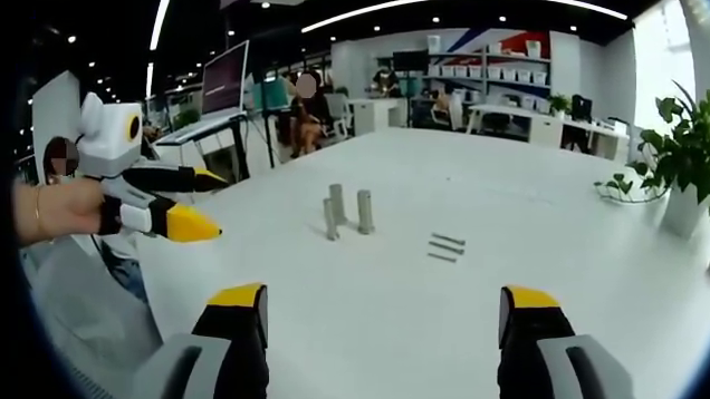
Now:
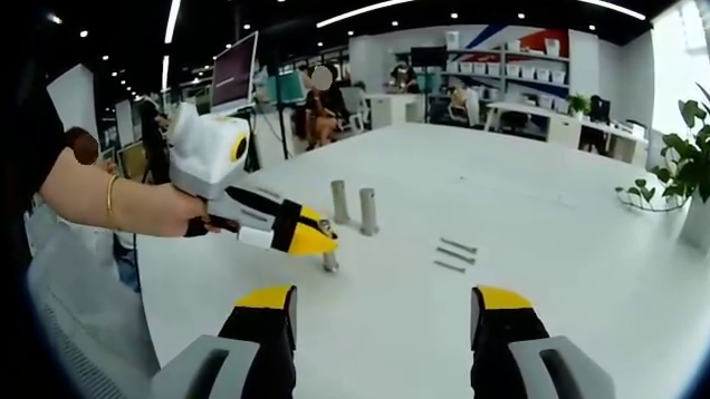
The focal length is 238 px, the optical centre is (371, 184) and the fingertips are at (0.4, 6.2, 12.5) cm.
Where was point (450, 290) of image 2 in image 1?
[442, 281]
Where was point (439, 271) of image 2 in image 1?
[432, 264]
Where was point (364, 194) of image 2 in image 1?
[361, 196]
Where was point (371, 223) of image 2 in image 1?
[367, 222]
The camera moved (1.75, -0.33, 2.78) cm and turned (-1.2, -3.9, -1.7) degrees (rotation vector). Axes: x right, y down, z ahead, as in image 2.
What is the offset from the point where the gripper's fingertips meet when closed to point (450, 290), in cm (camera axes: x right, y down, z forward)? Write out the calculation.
Same point in image 1: (442, 281)
Lens distortion: too large to triangulate
Estimated depth ≈ 22.0 cm
Right of the camera ≈ 8.3 cm
Down from the camera ≈ 11.1 cm
From the fingertips = (right, down, depth) − fingertips = (8.3, 11.1, 22.0) − (0.4, 6.2, 12.5) = (7.9, 4.9, 9.5) cm
If I closed now, would that point be between the fingertips? no
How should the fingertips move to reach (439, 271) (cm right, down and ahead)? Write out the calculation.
Same point in image 1: (432, 264)
Lens distortion: small
Without the rotation = (432, 264) rotated by (1.2, 3.9, 1.7) degrees = (447, 262)
Shift in y = 262 − 271 = -9 px, too small to triangulate
Estimated depth ≈ 24.7 cm
Right of the camera ≈ 7.8 cm
Down from the camera ≈ 9.9 cm
From the fingertips = (right, down, depth) − fingertips = (7.8, 9.9, 24.7) − (0.4, 6.2, 12.5) = (7.4, 3.7, 12.2) cm
If I closed now, would that point be between the fingertips? no
